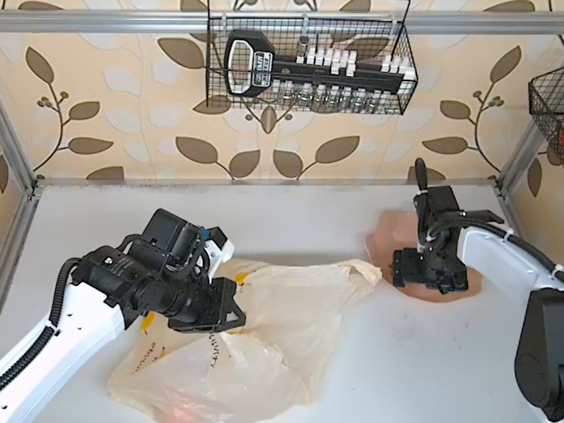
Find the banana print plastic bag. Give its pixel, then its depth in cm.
(262, 368), 71.9 cm
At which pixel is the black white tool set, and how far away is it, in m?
(295, 77), 0.854 m
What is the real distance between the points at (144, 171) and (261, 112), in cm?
33.3
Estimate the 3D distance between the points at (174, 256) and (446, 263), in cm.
43.7
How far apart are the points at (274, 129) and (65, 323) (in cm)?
77.0
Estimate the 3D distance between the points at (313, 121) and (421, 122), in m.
0.242
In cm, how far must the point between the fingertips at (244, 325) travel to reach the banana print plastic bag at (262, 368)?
6.7
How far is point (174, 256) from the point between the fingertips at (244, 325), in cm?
19.3
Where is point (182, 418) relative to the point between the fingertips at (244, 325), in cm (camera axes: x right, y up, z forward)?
-9.9, -16.2, 6.9
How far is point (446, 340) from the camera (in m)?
0.959
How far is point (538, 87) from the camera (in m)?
0.864
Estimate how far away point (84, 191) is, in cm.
122.4
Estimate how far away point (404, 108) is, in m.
0.902
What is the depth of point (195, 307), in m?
0.643
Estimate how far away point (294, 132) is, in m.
1.145
